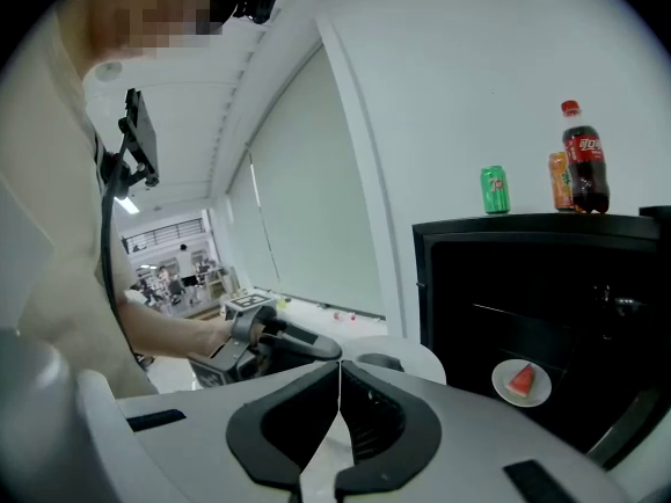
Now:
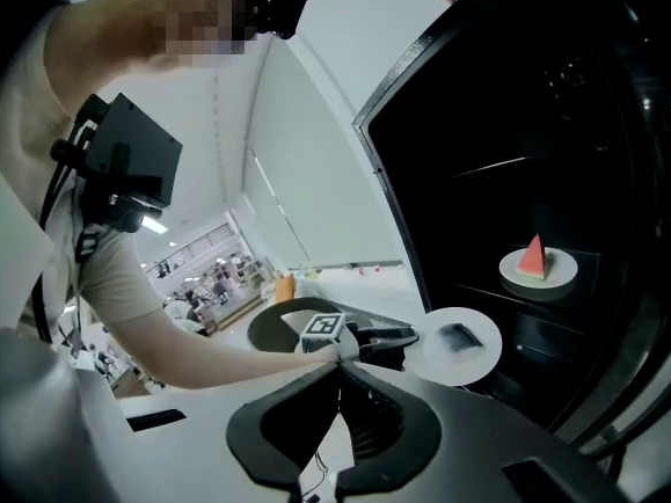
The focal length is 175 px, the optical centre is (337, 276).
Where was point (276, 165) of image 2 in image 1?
[272, 182]
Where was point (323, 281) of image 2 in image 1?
[293, 312]
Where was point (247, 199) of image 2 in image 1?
[229, 204]
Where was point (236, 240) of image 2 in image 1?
[205, 239]
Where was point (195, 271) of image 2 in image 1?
[153, 260]
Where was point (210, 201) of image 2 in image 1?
[191, 193]
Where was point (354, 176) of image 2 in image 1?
[352, 224]
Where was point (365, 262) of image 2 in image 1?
[340, 307]
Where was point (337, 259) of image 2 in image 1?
[311, 294]
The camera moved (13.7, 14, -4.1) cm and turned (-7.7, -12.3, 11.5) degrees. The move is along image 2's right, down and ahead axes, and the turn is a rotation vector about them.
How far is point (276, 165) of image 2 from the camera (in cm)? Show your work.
Match in image 1: (272, 182)
Lens distortion: too large to triangulate
Depth ≈ 170.4 cm
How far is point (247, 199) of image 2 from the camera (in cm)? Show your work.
Match in image 1: (229, 204)
Lens distortion: too large to triangulate
Depth ≈ 316.8 cm
